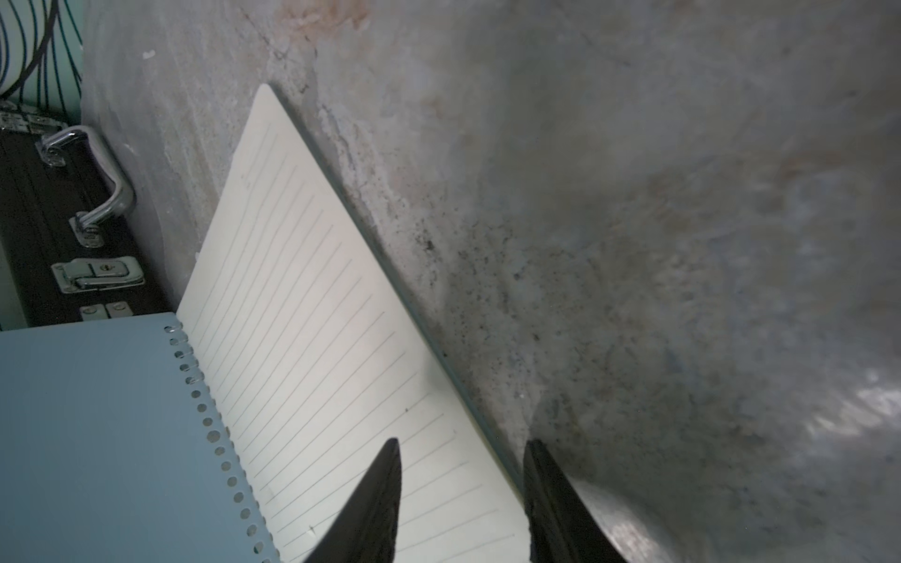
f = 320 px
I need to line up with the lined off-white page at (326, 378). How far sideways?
6.3 centimetres to the left.
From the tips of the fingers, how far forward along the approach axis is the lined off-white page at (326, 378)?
5.1 centimetres.
